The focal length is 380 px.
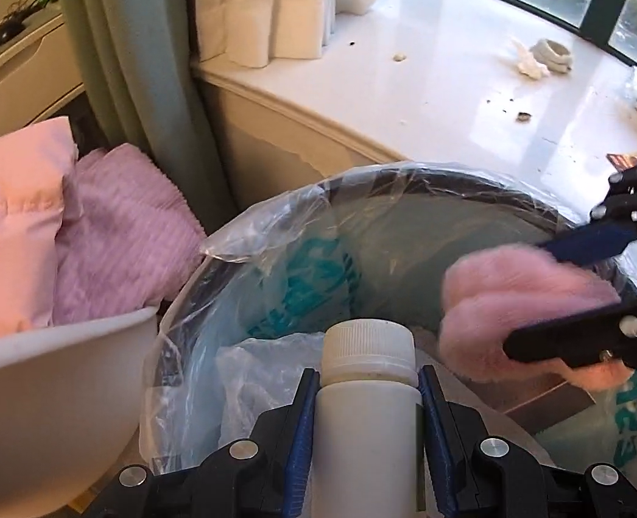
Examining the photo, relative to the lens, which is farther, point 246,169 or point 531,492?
point 246,169

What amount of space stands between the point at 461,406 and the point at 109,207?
1.205 feet

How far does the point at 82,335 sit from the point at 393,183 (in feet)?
0.71

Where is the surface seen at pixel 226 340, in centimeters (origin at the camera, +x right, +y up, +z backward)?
(-4.5, -3.8, -17.3)

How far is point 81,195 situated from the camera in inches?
12.56

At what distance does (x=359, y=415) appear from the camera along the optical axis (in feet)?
0.30

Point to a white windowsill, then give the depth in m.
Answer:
[463,84], 0.440 m

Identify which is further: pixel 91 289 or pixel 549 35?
pixel 549 35

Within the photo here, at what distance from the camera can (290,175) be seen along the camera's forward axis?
595mm

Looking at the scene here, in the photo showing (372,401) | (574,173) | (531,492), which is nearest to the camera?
(531,492)

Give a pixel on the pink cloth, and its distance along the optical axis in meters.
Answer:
(499, 303), 0.126 meters

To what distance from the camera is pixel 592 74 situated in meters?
0.52

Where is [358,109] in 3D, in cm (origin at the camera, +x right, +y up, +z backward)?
(4.2, 16.8, -39.7)

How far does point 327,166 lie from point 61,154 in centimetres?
36.7

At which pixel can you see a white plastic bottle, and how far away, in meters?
[368, 431], 0.088 meters

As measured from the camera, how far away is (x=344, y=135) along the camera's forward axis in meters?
0.39

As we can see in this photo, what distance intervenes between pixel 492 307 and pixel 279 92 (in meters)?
0.39

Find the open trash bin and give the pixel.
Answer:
(274,248)

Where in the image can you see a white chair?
(6,395)

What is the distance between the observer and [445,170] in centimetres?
19.0

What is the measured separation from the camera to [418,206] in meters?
0.20

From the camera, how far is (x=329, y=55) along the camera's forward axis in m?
0.48
